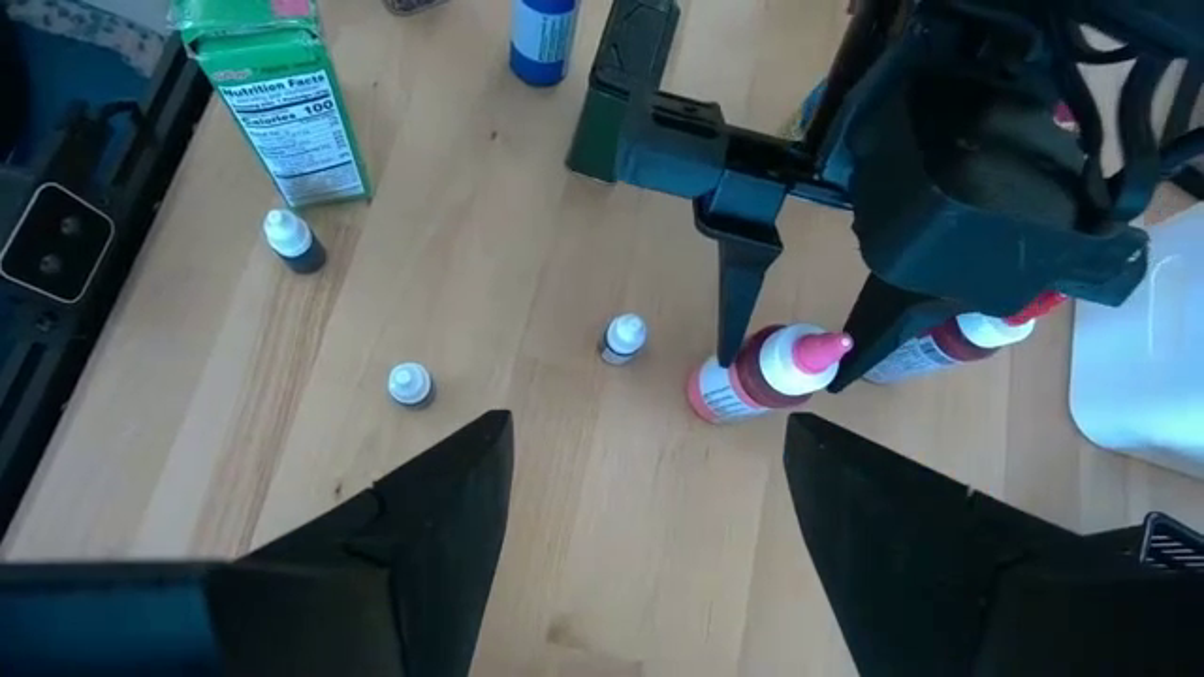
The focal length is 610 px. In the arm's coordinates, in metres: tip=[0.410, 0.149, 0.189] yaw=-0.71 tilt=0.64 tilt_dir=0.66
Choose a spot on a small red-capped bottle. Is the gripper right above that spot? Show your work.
Small red-capped bottle: at (787, 358)
Spot straight below the gripper: (560, 477)
Gap right in the image ≈ 0.077 m
Gap up in the image ≈ 0.042 m
Image right, in the arm's axes = (cos(yaw), sin(yaw)) = (cos(-0.71), sin(-0.71)) = (0.758, -0.652)
Image up, in the arm's axes = (-sin(yaw), cos(yaw)) = (0.652, 0.758)
Move = gap right * image right + gap up * image up = 0.077 * (0.758, -0.652) + 0.042 * (0.652, 0.758) = (0.086, -0.018) m
Goal = tip + move = (0.410, 0.149) + (0.086, -0.018) = (0.496, 0.131) m
Distance to move = sqrt(0.086^2 + (-0.018)^2) = 0.088 m
Lined up (within 0.02 m)? 0.088 >= 0.02, so no
